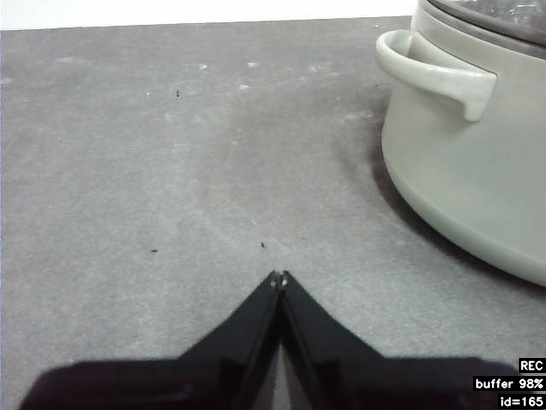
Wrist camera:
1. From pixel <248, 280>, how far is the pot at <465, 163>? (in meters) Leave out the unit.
0.144
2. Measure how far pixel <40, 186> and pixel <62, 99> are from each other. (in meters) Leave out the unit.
0.172
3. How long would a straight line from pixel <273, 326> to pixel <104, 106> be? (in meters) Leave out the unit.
0.395
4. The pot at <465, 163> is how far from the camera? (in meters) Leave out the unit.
0.216
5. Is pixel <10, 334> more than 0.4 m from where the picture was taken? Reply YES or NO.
NO
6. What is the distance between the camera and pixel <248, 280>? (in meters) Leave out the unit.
0.242
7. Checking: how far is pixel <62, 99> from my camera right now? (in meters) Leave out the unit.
0.439
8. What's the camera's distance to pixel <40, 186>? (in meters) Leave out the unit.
0.313
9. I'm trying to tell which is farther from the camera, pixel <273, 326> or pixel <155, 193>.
pixel <155, 193>
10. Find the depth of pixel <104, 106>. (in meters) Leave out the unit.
0.426
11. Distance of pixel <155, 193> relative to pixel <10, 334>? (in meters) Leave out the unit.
0.134
